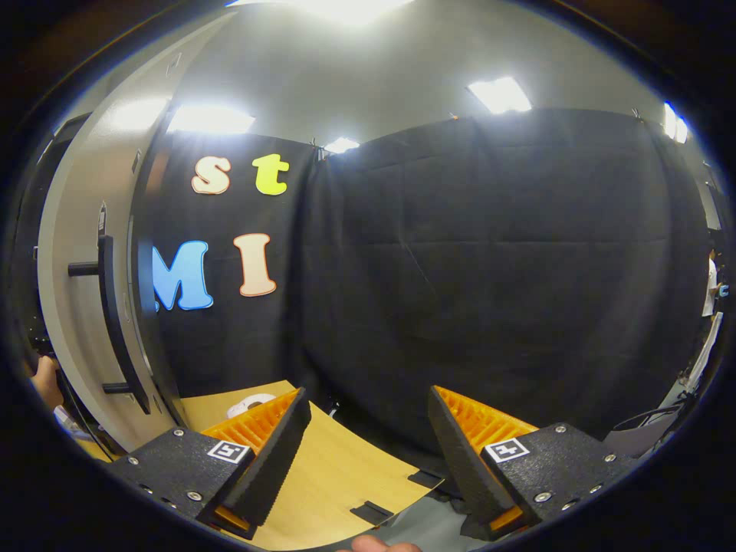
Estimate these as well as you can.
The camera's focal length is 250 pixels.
Which has the lower depth value, pixel (193, 309) or pixel (337, 315)? Use a full sentence.
Of pixel (193, 309) and pixel (337, 315), the lower depth value goes to pixel (193, 309).
Estimate the distance between the camera and pixel (317, 361). Use cm. Use a full sentence.
The distance from the camera to pixel (317, 361) is 98.9 centimetres.
Work out whether pixel (533, 419) or pixel (239, 330) is the more distant one. Use a full sentence.
Between pixel (533, 419) and pixel (239, 330), the more distant from the lens is pixel (239, 330).
For pixel (531, 394) and pixel (231, 307), whose distance to the camera is larger? Use a full sentence.
In terms of distance to the camera, between pixel (531, 394) and pixel (231, 307) the larger belongs to pixel (231, 307).
Checking: how far is pixel (337, 315) from pixel (231, 307) in cm? Use a full sentence.
The 3D distance between pixel (337, 315) and pixel (231, 307) comes to 42.2 centimetres.
Using depth, how far is pixel (239, 330) from pixel (533, 419) in cm? Use a full sentence.
The distance of pixel (239, 330) from pixel (533, 419) is about 113.2 centimetres.
